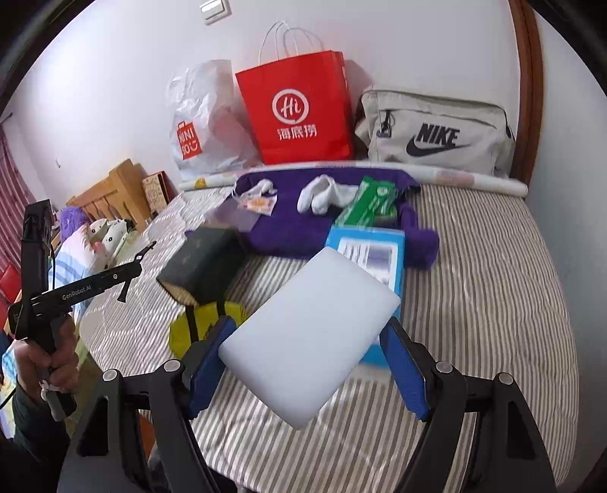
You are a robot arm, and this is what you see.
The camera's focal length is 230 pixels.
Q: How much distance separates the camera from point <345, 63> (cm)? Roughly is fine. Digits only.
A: 42
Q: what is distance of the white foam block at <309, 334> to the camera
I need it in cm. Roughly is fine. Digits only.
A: 10
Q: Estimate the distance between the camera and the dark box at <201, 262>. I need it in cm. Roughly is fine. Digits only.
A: 28
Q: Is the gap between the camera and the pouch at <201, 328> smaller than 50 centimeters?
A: yes
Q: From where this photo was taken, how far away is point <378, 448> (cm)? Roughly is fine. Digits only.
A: 15
